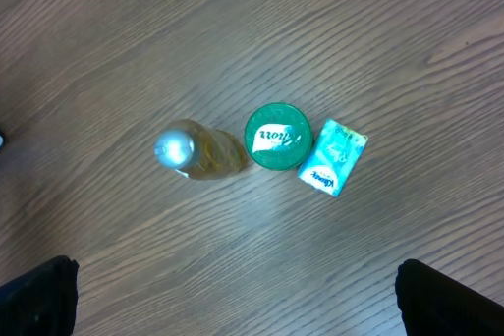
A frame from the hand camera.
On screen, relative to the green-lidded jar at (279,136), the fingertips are lower.
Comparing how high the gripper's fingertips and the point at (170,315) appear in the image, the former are higher.
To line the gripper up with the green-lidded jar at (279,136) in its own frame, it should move 31 mm right and 34 mm down.
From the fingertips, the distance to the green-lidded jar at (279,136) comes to 214 mm.
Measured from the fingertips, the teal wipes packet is 272 mm away.
